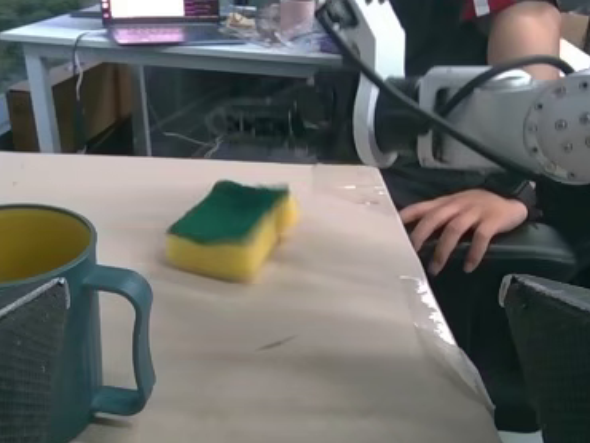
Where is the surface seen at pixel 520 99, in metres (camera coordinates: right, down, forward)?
(0.115, -0.062, 0.339)

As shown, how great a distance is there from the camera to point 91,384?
0.928 feet

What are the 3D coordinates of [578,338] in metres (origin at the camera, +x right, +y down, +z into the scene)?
(0.036, 0.015, 0.084)

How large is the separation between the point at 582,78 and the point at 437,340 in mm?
160

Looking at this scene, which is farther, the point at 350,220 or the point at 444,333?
the point at 350,220

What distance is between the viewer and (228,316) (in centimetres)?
38.6

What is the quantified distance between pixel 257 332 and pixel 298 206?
0.665 ft

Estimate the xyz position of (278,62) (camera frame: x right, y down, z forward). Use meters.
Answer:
(-0.035, -0.302, 1.224)

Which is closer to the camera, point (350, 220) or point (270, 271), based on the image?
point (270, 271)

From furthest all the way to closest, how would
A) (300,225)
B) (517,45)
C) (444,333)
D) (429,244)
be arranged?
(517,45)
(429,244)
(300,225)
(444,333)

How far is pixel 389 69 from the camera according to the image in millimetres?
381

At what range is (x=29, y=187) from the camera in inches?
21.73

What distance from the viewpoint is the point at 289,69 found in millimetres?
1236

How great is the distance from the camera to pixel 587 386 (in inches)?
3.13

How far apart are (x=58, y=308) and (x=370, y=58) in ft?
1.022

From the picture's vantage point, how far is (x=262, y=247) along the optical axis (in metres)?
0.440

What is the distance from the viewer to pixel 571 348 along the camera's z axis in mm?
84

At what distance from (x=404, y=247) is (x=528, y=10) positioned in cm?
54.5

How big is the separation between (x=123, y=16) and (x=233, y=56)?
0.311 m

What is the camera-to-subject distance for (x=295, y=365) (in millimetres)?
346

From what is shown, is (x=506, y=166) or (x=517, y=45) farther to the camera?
(x=517, y=45)

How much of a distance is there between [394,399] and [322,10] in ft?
0.757

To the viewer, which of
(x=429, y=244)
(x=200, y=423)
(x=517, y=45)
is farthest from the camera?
(x=517, y=45)
